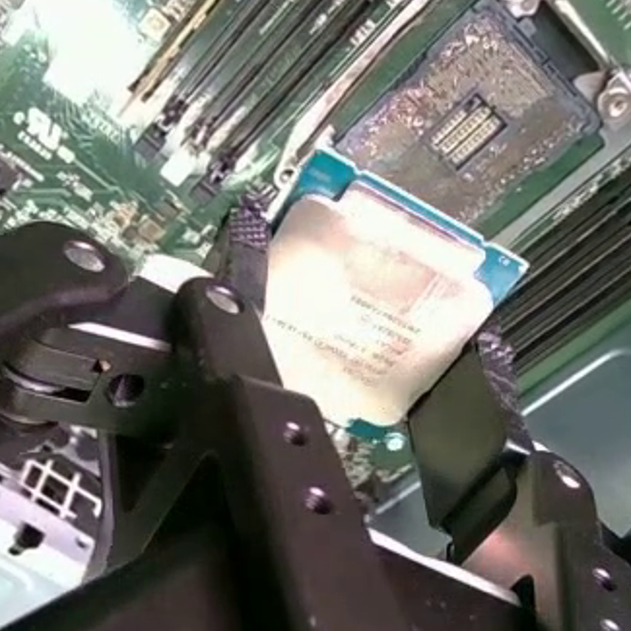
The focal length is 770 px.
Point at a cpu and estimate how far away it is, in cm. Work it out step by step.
Position in the image: (395, 286)
Edge pixels: (269, 245), (455, 357)
Apparent span = sqrt((455 - 269)^2 + (357 - 245)^2) = 217 px
Real span: about 4.2 cm
Distance = focal length * real span / apparent span = 770 * 4.2 / 217 = 14.9 cm
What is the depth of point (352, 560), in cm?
7.3
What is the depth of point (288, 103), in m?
0.223
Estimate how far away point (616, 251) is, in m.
0.247
